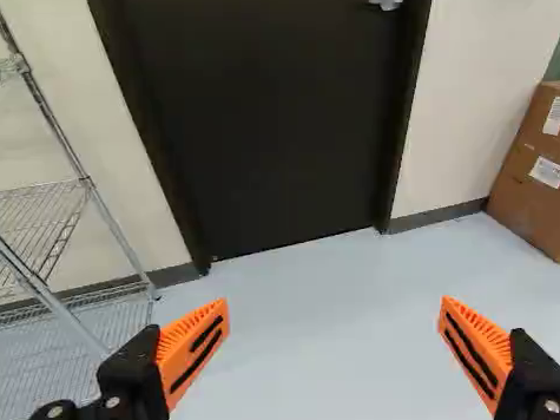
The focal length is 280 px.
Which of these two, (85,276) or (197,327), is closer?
(197,327)

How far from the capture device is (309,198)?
1381 mm

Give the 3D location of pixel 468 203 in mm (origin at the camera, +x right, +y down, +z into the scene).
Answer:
(1109, -47, 1513)

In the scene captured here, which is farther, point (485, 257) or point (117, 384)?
point (485, 257)

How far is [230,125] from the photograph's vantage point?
1.151m

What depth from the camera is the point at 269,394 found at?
2.933 feet

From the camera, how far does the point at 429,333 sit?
3.201 feet

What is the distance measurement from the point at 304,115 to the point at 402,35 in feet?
1.519

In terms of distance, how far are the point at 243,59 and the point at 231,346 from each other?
1.027 meters

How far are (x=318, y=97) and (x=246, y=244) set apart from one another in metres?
0.755

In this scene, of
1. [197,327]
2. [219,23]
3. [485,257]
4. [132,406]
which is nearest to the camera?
[132,406]

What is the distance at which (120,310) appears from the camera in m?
1.268

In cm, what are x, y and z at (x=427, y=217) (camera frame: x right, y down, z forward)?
(84.0, 3.9, 150.0)

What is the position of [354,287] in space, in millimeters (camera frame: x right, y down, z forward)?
(336, 352, 1217)

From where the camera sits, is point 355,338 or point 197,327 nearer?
point 197,327

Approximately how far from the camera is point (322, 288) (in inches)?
48.64

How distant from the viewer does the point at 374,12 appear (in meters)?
1.026

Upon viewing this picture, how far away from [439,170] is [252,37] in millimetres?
1018

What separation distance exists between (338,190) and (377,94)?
17.81 inches

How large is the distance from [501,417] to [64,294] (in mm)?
1592

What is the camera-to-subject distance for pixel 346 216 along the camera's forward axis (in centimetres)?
148.8

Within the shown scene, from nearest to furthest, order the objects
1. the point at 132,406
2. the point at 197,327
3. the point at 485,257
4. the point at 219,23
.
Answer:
the point at 132,406 → the point at 197,327 → the point at 219,23 → the point at 485,257

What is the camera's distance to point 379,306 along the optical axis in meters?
1.114
